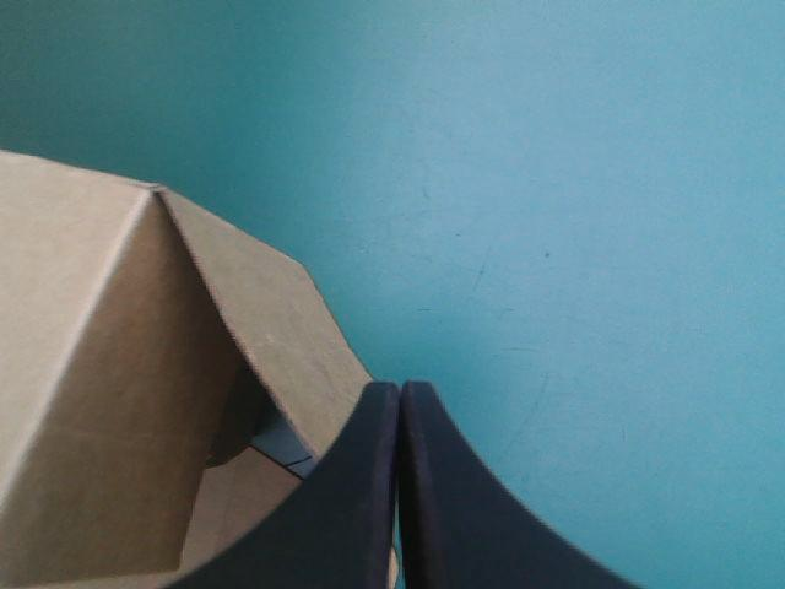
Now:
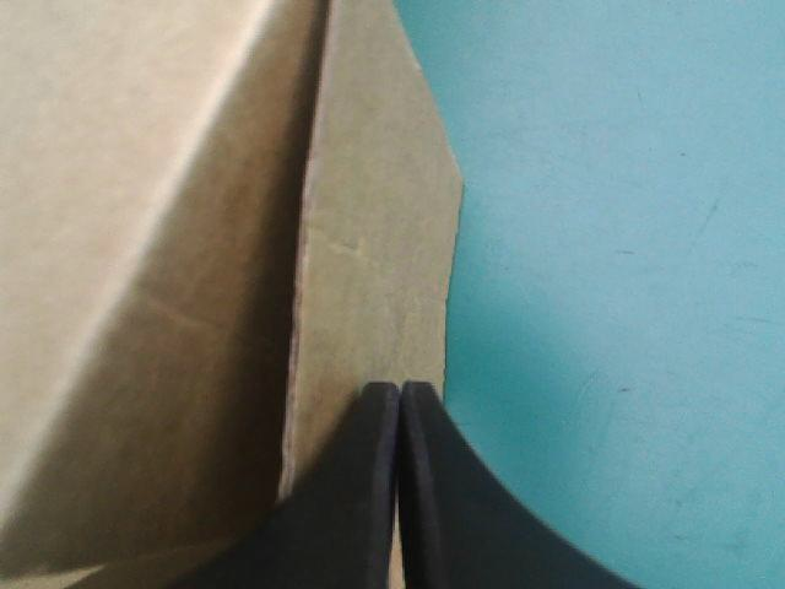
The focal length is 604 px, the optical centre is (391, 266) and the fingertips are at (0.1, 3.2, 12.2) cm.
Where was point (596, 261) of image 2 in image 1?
[404, 318]
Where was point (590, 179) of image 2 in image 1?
[395, 258]
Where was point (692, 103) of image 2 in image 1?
[462, 197]
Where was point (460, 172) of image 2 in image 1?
[300, 263]
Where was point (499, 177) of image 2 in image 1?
[329, 261]
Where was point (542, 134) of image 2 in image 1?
[358, 227]
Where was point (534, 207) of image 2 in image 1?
[357, 282]
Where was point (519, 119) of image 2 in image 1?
[340, 217]
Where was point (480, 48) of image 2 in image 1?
[310, 169]
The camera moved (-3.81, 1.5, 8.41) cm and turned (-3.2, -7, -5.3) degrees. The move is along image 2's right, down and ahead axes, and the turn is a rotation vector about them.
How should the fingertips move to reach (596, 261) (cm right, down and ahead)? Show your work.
In image 1: (404, 318)
Lens distortion: small
Corrected for the turn = (404, 318) rotated by (3.2, 7, 5.3) degrees = (475, 289)
Disparity in x = 475 - 596 = -121 px
Pixels from centre = 475 - 391 = 84 px
Depth = (focal length · move right - pixels from centre · move ahead) / disparity = (604 · (-3.81) - 84 · 8.41) / (-121) = (-2301.24 - 706.44) / (-121) = -3007.68 / (-121) = 24.9 cm
Right of the camera = (x - centre x) · depth / focal length = (596 - 391) · 24.9 / 604 = 8.5 cm
Down from the camera = (y - centre y) · depth / focal length = (261 - 266) · 24.9 / 604 = -0.2 cm
Offset = (right, down, depth) - fingertips = (8.5, -0.2, 24.9) - (0.1, 3.2, 12.2) = (8.4, -3.4, 12.7) cm
Is that point where the fingertips would close? no
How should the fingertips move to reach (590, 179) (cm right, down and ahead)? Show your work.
In image 1: (395, 258)
Lens distortion: small
Corrected for the turn = (395, 258) rotated by (3.2, 7, 5.3) degrees = (472, 228)
Disparity in x = 472 - 590 = -118 px
Pixels from centre = 472 - 391 = 81 px
Depth = (focal length · move right - pixels from centre · move ahead) / disparity = (604 · (-3.81) - 81 · 8.41) / (-118) = (-2301.24 - 681.21) / (-118) = -2982.45 / (-118) = 25.3 cm
Right of the camera = (x - centre x) · depth / focal length = (590 - 391) · 25.3 / 604 = 8.3 cm
Down from the camera = (y - centre y) · depth / focal length = (179 - 266) · 25.3 / 604 = -3.6 cm
Offset = (right, down, depth) - fingertips = (8.3, -3.6, 25.3) - (0.1, 3.2, 12.2) = (8.2, -6.8, 13.1) cm
Is that point where the fingertips would close? no
